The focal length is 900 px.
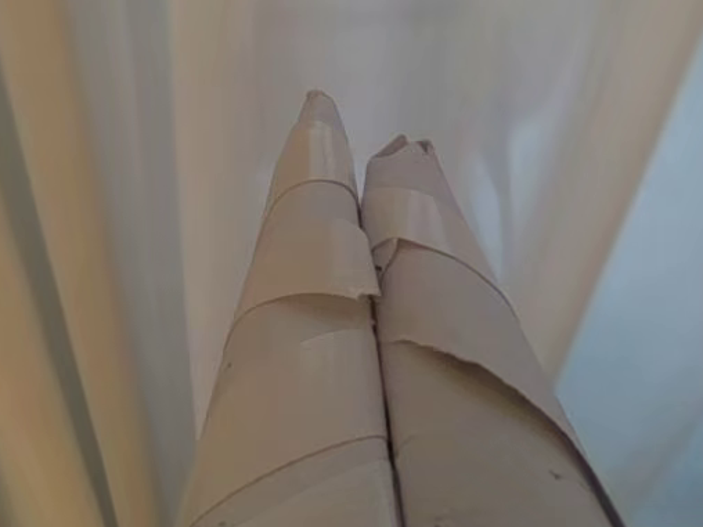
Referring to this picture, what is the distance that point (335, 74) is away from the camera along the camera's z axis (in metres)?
0.531

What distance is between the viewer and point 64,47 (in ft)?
1.439

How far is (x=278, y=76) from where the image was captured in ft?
1.698

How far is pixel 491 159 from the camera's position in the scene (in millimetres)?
616

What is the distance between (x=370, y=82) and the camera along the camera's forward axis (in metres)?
0.543
